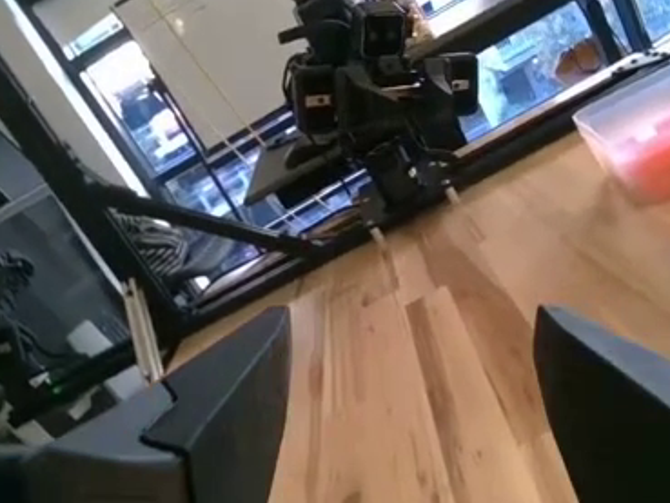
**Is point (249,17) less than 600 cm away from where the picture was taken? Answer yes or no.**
yes

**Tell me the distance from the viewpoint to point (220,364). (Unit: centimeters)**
about 8 cm

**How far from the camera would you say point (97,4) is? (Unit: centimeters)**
about 329 cm

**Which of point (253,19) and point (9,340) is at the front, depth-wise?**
point (9,340)

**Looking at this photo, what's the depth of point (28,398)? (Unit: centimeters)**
about 83 cm

